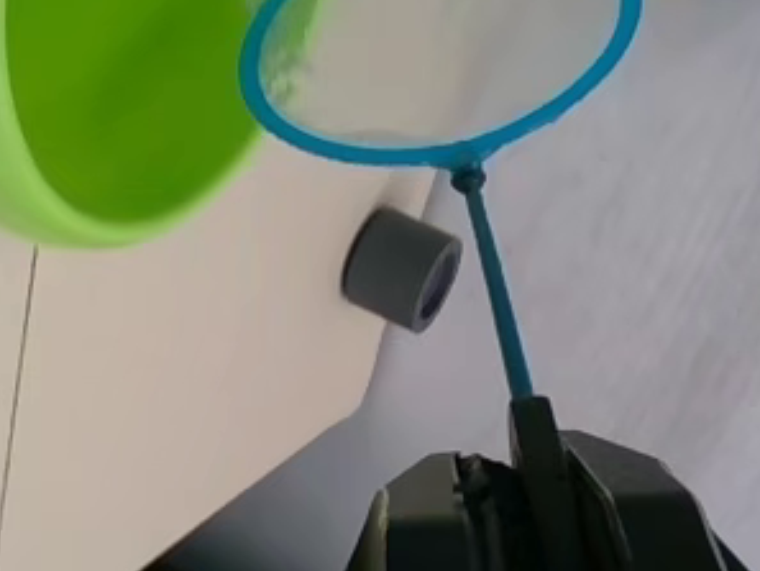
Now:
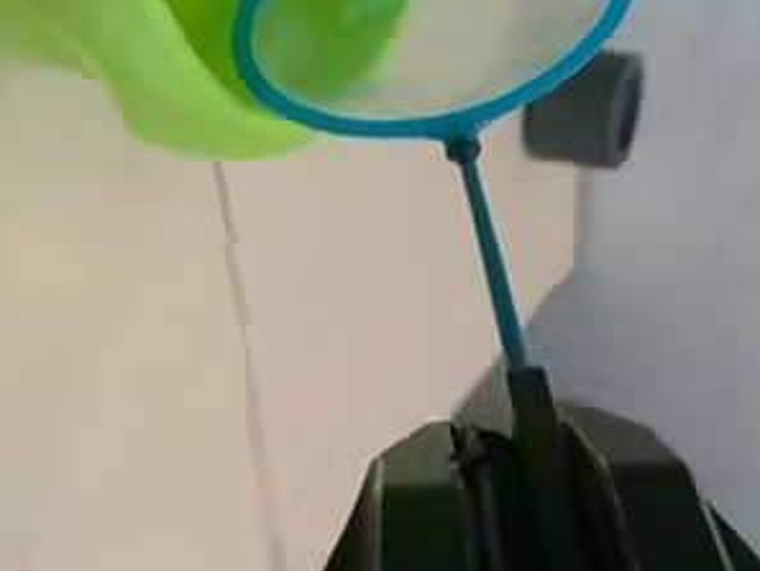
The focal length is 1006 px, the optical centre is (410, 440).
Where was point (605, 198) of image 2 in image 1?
[401, 355]
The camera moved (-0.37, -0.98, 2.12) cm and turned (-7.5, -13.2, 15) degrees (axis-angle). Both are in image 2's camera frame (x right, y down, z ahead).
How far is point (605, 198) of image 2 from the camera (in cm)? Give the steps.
In image 1: (401, 355)
Lens distortion: small
Corrected for the turn = (401, 355) rotated by (7.5, 13.2, -15) degrees = (596, 192)
Shift in x = 596 − 605 = -9 px, too small to triangulate
Depth by eye ≈ 75.7 cm
